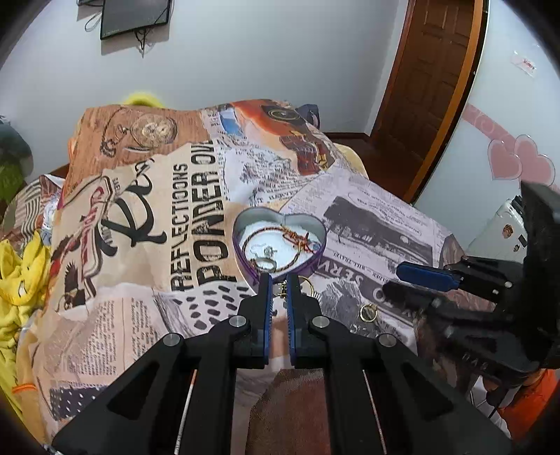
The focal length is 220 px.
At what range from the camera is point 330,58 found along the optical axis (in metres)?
1.267

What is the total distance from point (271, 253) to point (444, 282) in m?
0.162

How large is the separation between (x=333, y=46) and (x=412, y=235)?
65.93 inches

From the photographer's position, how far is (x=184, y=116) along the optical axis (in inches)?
23.62

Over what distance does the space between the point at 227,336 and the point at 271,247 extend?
0.150 meters

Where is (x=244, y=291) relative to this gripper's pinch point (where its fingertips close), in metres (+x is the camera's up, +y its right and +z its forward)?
(-0.031, -0.036, 0.075)

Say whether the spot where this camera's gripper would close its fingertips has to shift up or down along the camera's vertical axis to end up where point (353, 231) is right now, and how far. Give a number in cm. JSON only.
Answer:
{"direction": "up", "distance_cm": 2.8}

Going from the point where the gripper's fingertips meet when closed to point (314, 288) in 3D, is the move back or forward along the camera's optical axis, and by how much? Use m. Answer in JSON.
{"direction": "forward", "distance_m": 0.082}

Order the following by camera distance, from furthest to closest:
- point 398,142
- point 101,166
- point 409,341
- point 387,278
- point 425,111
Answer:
point 398,142 → point 425,111 → point 101,166 → point 387,278 → point 409,341

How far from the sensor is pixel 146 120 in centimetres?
43.7

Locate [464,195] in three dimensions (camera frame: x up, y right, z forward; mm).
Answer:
(157, 959, 807)

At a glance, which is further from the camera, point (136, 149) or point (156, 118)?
point (156, 118)

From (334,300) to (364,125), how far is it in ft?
7.478

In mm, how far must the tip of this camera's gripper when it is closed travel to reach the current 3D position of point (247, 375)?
79

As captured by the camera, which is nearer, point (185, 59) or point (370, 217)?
point (370, 217)

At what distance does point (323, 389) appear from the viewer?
0.136 meters

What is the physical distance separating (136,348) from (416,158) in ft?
6.767

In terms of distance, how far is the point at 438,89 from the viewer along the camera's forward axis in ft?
3.699

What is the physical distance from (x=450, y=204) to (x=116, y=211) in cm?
134.2

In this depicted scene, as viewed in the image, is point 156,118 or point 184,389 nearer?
point 184,389

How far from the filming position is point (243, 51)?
1.004 meters

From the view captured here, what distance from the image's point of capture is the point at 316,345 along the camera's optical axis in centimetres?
7.2

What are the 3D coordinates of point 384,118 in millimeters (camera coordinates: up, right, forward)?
(1061, 1023, 1757)

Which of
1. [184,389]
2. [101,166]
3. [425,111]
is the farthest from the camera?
[425,111]

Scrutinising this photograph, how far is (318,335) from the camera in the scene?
7.5 cm

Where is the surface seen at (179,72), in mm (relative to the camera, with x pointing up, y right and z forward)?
(902, -599, 929)

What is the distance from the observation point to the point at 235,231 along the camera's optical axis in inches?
8.96
